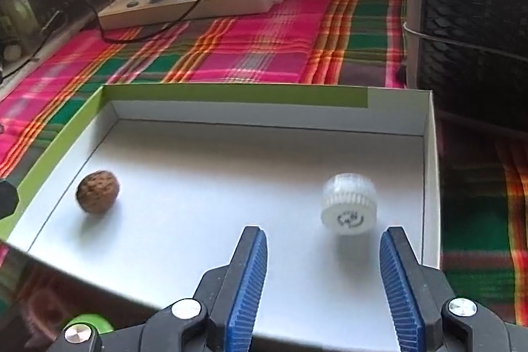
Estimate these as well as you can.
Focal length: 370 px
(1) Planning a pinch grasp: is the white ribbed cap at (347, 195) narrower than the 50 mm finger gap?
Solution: yep
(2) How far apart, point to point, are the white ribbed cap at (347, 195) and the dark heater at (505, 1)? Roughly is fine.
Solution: about 128 mm
